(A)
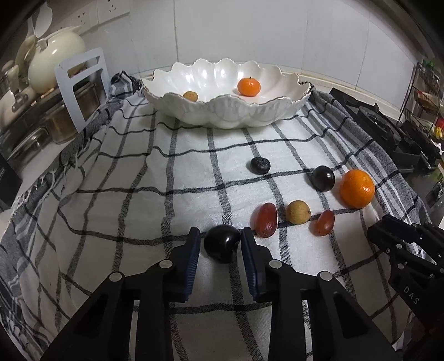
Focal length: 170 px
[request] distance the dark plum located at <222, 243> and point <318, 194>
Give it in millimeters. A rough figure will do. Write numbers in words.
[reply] One hundred twenty-three millimetres
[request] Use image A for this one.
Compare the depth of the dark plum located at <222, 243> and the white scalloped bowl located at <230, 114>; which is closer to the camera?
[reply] The dark plum
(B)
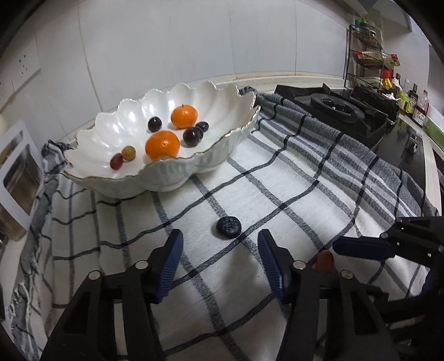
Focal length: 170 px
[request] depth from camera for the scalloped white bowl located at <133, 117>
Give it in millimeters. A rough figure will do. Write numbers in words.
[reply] Two hundred eighty-two millimetres
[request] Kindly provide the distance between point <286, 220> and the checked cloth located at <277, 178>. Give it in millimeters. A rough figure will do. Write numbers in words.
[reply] Fifty-eight millimetres
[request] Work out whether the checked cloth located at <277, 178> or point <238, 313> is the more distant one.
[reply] The checked cloth located at <277, 178>
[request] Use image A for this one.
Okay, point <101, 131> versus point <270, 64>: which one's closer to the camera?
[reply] Point <101, 131>
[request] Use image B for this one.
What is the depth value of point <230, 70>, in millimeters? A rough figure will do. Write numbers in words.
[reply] Three hundred sixty-four millimetres
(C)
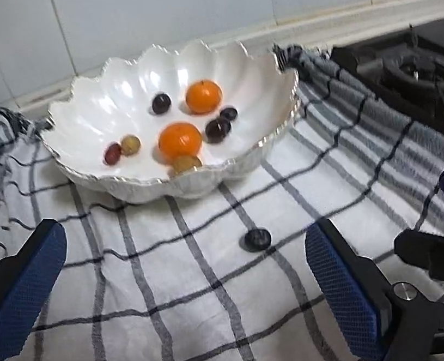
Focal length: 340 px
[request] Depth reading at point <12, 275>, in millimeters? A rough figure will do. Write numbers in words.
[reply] Seventy-eight millimetres
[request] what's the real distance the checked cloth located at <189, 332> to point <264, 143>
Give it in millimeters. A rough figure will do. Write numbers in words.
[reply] One hundred fifty-five millimetres
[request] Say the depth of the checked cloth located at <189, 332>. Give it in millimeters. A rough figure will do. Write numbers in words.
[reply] Two hundred twenty-five millimetres
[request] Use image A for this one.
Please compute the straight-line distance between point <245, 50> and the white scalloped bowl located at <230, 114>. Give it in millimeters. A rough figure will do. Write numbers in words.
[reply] Three hundred seven millimetres
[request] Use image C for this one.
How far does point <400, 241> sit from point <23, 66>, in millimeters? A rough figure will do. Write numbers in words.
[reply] Four hundred eighty-three millimetres
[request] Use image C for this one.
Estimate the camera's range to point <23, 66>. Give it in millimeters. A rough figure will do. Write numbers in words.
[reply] Three hundred ninety-six millimetres
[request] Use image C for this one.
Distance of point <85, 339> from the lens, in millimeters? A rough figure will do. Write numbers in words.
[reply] Two hundred twenty-four millimetres
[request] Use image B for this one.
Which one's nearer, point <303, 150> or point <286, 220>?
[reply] Point <286, 220>
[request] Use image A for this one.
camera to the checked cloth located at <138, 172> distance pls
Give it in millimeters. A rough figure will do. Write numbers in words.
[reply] One hundred eighty-seven millimetres
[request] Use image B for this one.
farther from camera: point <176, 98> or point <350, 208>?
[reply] Point <176, 98>
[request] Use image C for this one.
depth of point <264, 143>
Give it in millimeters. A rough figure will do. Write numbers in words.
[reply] Two hundred sixty-three millimetres
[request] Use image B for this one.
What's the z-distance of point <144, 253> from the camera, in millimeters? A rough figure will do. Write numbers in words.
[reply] One hundred forty millimetres
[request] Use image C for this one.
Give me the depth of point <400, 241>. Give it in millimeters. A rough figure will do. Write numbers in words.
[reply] One hundred forty-one millimetres
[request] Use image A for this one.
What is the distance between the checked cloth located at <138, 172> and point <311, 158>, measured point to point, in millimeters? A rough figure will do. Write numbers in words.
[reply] Two hundred nineteen millimetres
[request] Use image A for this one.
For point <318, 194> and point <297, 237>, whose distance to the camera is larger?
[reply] Point <318, 194>
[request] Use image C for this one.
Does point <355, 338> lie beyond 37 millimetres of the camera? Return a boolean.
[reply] True
